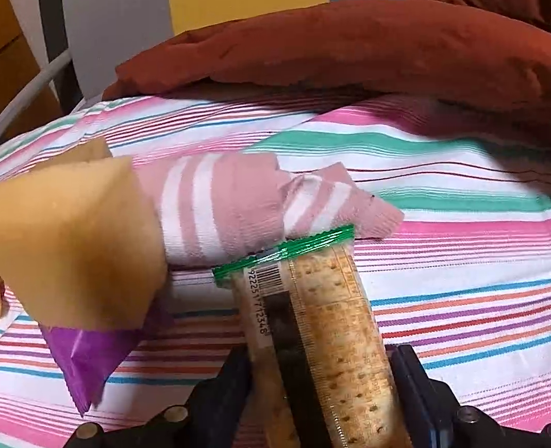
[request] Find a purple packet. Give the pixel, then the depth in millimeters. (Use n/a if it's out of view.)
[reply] [85, 358], 104 mm
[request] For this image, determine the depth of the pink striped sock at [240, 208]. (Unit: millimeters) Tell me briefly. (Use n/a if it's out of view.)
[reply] Approximately 122 mm.
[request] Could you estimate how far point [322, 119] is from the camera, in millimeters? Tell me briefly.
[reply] About 180 mm.
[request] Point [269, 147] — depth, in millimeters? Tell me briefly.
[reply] About 174 mm.
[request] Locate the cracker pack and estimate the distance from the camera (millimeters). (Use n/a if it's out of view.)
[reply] [317, 363], 97 mm
